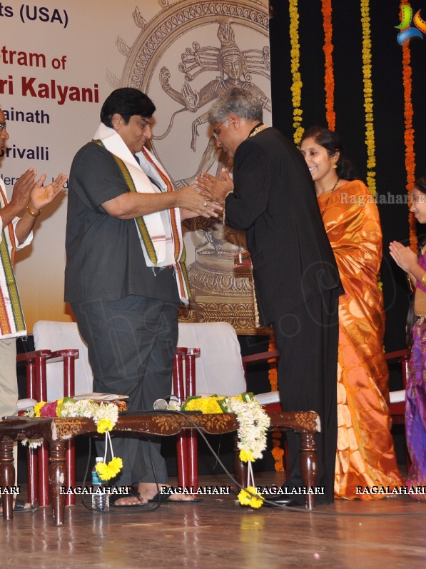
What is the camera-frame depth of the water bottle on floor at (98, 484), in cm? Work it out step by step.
Edges: (100, 456), (100, 511)
Actual span across the line of sight ≈ 21.3 cm
Span in the image = 511 - 456 = 55 px
Focal length ≈ 930 px
Depth = focal length * actual span / span in the image = 930 * 21.3 / 55 = 360.2 cm
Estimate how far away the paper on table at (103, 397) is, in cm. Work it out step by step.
Edges: (72, 396), (126, 400)
Actual span across the line of sight ≈ 19.4 cm
Span in the image = sqrt((126 - 72)^2 + (400 - 396)^2) = 54 px
Depth = focal length * actual span / span in the image = 930 * 19.4 / 54 = 334.1 cm
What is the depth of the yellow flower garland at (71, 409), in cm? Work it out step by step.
Edges: (37, 402), (115, 477)
Actual span across the line of sight ≈ 37.0 cm
Span in the image = sqrt((115 - 37)^2 + (477 - 402)^2) = 108 px
Depth = focal length * actual span / span in the image = 930 * 37.0 / 108 = 318.6 cm
